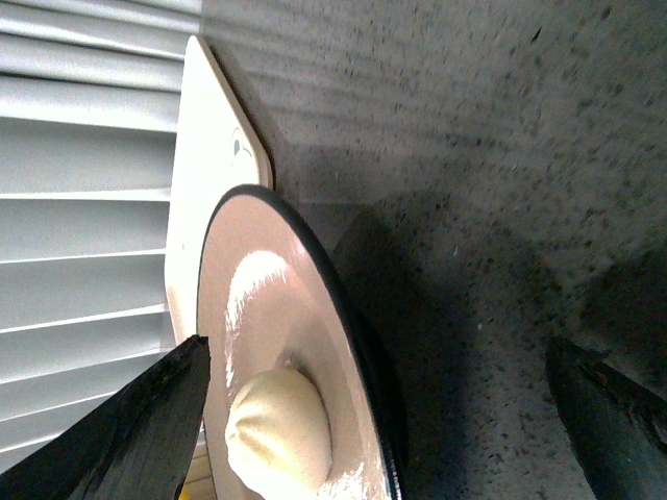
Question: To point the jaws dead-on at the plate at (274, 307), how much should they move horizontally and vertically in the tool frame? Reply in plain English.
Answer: In the gripper's frame, pointing the fingers straight at the plate at (274, 307) calls for a shift of 4.0 cm to the left and 6.7 cm down.

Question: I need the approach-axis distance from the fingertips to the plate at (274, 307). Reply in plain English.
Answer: Measured along the approach axis, the fingertips are short of the plate at (274, 307) by 10.4 cm.

